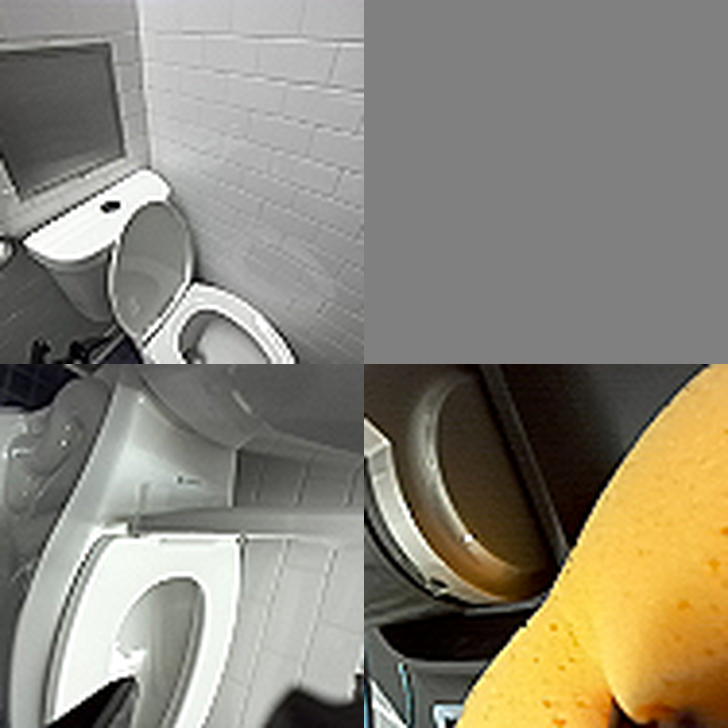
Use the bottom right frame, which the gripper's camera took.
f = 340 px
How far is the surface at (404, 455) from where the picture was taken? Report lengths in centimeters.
Approx. 13.7 cm
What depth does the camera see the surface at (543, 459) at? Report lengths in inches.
Approx. 6.5 in
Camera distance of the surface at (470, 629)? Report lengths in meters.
Approx. 0.283 m
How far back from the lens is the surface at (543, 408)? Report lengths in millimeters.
Approx. 167 mm
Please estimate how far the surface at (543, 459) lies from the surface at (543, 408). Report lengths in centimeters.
Approx. 2.5 cm
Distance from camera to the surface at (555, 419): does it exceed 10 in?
No
